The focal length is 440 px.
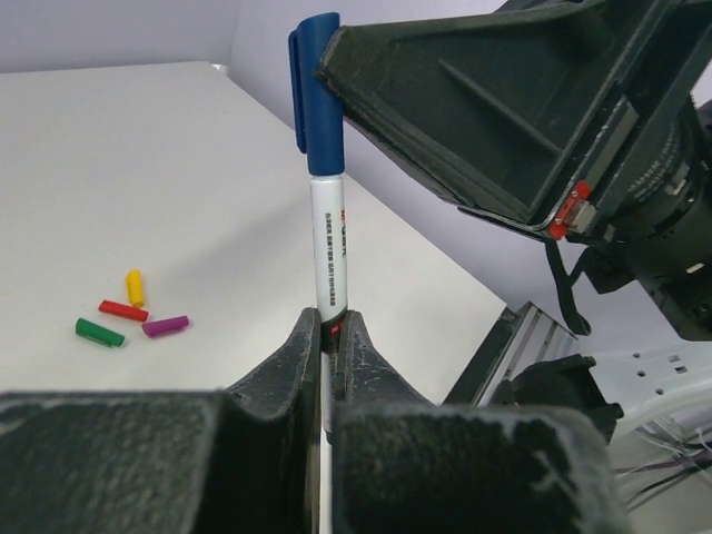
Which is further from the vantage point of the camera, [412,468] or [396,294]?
[396,294]

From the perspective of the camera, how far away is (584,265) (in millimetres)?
248

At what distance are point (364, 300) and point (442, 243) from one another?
0.788ft

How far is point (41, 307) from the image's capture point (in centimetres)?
38.6

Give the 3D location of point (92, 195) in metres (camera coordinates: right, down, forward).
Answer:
(-0.301, -0.086, 0.496)

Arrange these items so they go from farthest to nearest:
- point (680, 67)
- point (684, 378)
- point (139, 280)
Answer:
1. point (139, 280)
2. point (684, 378)
3. point (680, 67)

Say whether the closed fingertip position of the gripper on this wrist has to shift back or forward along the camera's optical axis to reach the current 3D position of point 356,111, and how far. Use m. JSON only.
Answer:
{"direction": "back", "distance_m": 0.026}

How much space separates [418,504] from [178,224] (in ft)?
1.763

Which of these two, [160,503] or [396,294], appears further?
[396,294]

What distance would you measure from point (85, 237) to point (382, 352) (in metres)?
0.346

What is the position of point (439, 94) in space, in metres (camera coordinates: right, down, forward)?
(0.025, -0.051, 0.125)

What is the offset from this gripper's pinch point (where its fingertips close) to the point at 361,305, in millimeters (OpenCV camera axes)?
(7, 26, 398)

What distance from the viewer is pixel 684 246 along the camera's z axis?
197mm

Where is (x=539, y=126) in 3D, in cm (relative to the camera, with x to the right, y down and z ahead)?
(5.8, -4.5, 13.7)

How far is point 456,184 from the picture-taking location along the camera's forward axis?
13.9 centimetres

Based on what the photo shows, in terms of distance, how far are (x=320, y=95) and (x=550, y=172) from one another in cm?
7.6

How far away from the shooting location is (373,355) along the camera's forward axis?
110 mm

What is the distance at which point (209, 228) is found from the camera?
1.752 ft

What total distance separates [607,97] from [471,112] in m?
0.044

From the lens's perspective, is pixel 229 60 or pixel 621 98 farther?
pixel 229 60

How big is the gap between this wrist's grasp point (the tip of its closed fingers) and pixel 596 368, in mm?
318

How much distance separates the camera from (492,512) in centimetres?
3.0

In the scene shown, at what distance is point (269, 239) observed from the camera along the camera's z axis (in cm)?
56.2

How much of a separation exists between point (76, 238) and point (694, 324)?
1.724 ft

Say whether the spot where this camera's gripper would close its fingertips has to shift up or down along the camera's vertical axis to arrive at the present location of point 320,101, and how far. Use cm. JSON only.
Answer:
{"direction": "up", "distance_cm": 6.4}

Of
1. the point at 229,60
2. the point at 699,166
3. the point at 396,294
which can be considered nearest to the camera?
the point at 699,166

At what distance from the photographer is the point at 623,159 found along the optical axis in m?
0.139
